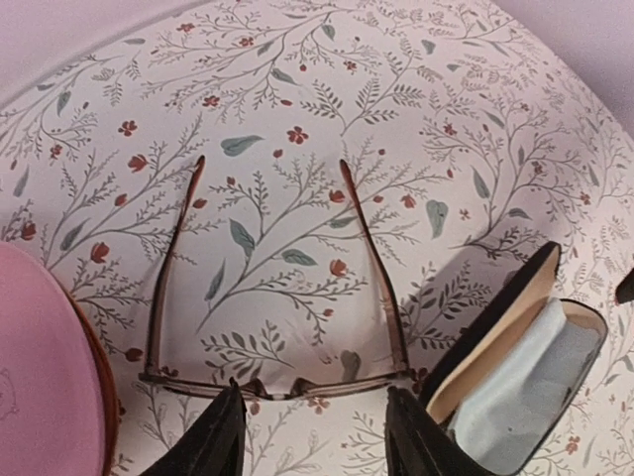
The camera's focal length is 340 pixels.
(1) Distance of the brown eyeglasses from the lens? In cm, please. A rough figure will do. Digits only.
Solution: 18
